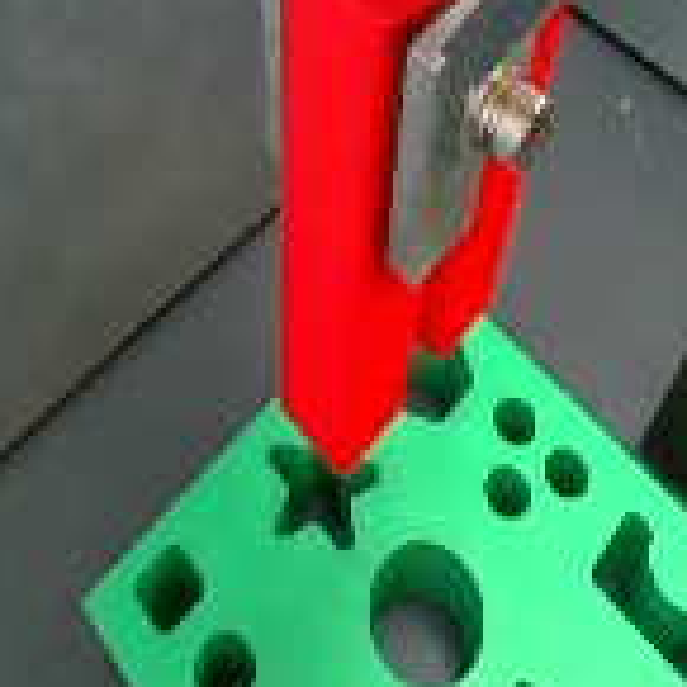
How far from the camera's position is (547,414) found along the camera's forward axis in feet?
1.263

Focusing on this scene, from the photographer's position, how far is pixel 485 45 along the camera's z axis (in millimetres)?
108

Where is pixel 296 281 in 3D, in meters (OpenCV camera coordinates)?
(-0.011, -0.010, 0.165)

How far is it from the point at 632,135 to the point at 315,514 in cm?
33.1

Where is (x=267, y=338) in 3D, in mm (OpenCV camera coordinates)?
(-47, -2, 463)

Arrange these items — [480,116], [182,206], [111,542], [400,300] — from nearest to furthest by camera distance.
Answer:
[480,116] < [400,300] < [111,542] < [182,206]

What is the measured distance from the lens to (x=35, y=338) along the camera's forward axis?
417 millimetres

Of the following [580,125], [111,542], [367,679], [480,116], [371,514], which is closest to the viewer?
[480,116]

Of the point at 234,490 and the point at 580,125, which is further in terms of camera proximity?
the point at 580,125

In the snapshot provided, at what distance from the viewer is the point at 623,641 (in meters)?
0.334

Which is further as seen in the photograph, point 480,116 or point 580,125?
point 580,125

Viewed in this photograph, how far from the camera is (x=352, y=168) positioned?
133 mm

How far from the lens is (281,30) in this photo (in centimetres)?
13.1

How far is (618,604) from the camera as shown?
38.6cm

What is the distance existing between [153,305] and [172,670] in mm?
193

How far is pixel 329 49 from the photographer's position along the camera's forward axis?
0.124 meters

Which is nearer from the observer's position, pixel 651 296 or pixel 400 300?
pixel 400 300

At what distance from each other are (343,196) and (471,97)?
0.035 m

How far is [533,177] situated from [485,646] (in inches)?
11.27

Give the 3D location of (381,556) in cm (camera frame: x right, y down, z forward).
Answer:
(1.7, 7.4, 34.7)

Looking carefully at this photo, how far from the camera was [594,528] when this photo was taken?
0.358 m

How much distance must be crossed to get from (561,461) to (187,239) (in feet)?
0.814

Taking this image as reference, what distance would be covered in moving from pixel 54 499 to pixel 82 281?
0.096 meters
